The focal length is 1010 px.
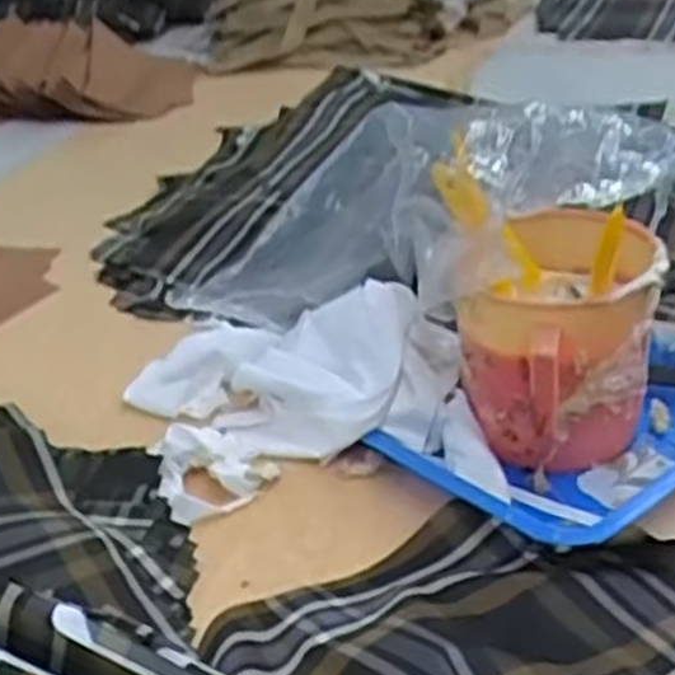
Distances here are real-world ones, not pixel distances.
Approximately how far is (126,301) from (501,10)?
750 mm

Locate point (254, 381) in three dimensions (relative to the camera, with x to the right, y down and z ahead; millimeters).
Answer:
(-55, 30, 675)

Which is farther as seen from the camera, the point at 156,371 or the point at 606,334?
the point at 156,371

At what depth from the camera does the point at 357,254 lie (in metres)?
0.671

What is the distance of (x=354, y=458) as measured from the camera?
630 millimetres

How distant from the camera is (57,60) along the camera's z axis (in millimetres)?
1308

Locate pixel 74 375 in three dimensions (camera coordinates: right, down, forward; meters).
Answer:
(-0.193, 0.028, 0.739)

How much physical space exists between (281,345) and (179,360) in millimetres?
78

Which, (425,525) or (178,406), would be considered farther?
(178,406)

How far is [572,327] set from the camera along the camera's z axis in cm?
55.3

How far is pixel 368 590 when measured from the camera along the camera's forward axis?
20.99 inches

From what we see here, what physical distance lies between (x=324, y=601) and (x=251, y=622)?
0.043 metres

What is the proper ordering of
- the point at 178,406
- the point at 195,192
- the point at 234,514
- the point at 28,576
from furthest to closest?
the point at 195,192 > the point at 178,406 > the point at 234,514 > the point at 28,576

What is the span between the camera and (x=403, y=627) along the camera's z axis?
1.545ft

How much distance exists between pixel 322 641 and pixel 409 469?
15.9cm

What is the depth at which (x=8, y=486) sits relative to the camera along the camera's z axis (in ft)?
1.960

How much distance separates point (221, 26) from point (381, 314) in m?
0.823

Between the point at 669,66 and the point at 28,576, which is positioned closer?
the point at 28,576

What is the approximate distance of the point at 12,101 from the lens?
1244 mm

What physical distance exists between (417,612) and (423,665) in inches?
1.96

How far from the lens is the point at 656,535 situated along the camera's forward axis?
547mm

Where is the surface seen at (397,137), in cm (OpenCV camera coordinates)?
(3.4, -11.3, 58.8)

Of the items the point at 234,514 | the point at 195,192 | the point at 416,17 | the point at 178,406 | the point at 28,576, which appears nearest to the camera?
the point at 28,576
